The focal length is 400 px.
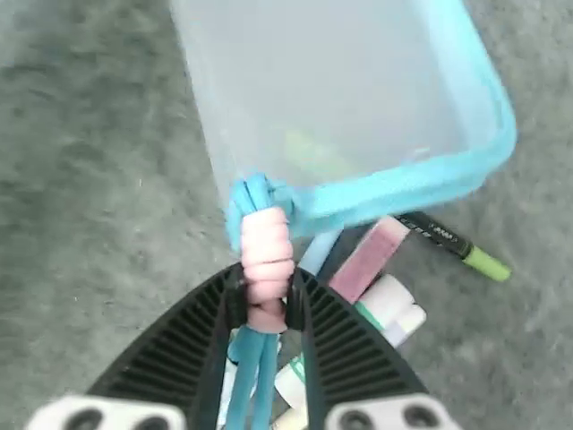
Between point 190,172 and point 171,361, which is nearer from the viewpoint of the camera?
point 171,361

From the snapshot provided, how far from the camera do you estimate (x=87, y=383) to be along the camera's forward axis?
0.225 m

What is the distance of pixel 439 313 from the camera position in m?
0.233

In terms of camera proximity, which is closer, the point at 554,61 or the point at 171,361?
the point at 171,361

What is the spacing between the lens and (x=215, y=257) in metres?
0.229

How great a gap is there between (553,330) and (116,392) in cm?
24.3

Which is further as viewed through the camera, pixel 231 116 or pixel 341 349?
pixel 231 116

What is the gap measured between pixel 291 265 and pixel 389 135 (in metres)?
0.133

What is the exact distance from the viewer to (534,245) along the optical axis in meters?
0.234

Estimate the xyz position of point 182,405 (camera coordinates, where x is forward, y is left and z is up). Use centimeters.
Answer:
(7.9, 2.2, -3.7)

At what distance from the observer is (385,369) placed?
8.8 centimetres

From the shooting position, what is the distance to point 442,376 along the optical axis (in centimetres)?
23.2

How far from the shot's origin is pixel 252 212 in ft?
0.426

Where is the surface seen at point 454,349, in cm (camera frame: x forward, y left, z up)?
(23.3, -9.2, -7.7)

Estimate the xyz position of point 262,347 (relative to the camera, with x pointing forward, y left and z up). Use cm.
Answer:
(13.0, 1.0, -4.2)

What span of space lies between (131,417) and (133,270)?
169 millimetres

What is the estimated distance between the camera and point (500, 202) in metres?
0.233

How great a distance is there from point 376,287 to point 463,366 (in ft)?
0.224

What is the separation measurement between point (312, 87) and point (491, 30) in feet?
0.354

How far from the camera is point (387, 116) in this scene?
230 millimetres

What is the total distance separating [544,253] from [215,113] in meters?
0.204
